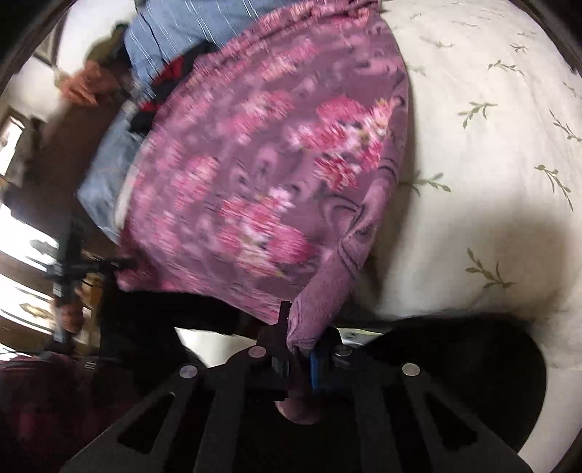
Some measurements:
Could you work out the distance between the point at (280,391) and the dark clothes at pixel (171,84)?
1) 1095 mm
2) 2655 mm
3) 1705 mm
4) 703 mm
4
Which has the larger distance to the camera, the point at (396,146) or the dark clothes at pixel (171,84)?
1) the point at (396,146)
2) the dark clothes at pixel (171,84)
2
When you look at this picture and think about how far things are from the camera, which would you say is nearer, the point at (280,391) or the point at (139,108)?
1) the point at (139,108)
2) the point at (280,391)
2
